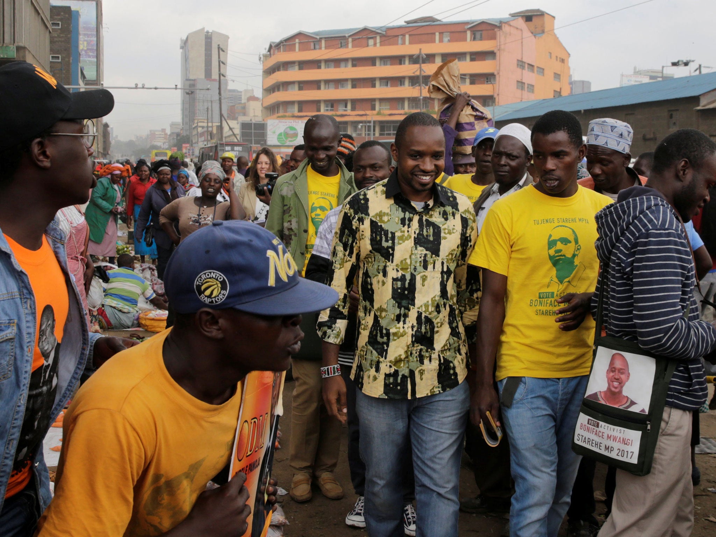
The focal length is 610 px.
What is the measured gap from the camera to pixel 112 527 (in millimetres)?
1536

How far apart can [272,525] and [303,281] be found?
2282mm

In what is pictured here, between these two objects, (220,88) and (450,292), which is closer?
(450,292)

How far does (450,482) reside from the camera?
2.87m

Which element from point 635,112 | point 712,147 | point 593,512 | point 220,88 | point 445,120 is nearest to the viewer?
point 712,147

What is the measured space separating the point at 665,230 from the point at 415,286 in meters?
1.08

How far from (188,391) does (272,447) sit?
0.46 metres

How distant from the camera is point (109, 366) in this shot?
171cm

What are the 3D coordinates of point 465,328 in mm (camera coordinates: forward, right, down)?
(3275, 575, 320)

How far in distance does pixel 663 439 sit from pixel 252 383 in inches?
69.1

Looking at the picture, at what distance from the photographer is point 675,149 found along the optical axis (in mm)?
2727

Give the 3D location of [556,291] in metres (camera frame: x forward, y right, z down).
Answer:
(2.98, 0.96, 0.11)

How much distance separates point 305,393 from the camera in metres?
4.14

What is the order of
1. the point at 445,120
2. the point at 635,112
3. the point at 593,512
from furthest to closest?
1. the point at 635,112
2. the point at 445,120
3. the point at 593,512

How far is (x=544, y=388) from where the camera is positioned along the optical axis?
9.62ft

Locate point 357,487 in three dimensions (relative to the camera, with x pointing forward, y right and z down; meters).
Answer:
(4.00, 0.00, 1.43)

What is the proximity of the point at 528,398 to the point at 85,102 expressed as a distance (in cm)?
225

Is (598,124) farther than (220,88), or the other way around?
(220,88)

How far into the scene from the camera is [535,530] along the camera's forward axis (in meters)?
2.83

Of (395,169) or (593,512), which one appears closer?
(395,169)

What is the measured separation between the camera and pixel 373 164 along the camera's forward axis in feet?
14.0

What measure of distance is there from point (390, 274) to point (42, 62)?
103 feet

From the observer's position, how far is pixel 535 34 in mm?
79812
